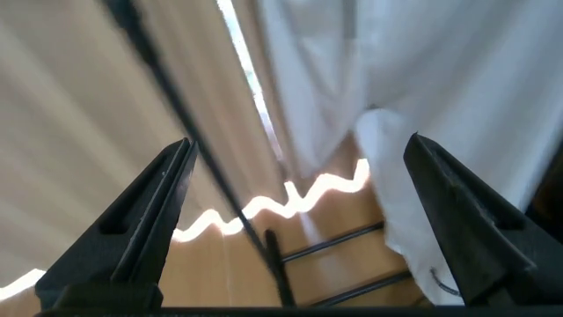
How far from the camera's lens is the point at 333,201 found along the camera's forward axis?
3.161 feet

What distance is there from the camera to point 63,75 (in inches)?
20.20

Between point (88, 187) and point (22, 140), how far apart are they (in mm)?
173

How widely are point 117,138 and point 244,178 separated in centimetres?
33.0

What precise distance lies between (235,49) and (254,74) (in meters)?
0.07

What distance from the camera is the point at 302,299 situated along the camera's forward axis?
30.77 inches

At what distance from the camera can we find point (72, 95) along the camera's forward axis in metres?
0.54

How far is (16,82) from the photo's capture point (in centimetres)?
50.0

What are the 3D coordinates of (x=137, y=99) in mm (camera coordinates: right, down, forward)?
(-285, -116, 575)

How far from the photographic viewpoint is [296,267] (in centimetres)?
84.6

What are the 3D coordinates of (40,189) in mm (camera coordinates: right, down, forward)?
(-571, 78, 677)

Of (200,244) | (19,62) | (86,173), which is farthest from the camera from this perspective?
(200,244)

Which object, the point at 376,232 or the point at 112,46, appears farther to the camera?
the point at 376,232

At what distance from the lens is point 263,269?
0.87m

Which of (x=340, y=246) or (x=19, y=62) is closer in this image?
(x=19, y=62)

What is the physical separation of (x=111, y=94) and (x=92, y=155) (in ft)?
0.55

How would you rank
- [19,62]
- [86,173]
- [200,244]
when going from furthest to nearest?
[200,244]
[86,173]
[19,62]

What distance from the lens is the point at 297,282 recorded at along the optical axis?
0.82 metres

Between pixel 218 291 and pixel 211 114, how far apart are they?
53.6 centimetres

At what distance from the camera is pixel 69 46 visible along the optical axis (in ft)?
1.59

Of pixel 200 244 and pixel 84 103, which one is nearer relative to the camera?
pixel 84 103

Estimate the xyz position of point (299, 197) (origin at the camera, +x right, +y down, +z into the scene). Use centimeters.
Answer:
(7.0, 13.5, 96.3)

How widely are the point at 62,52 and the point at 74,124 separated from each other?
0.499 ft
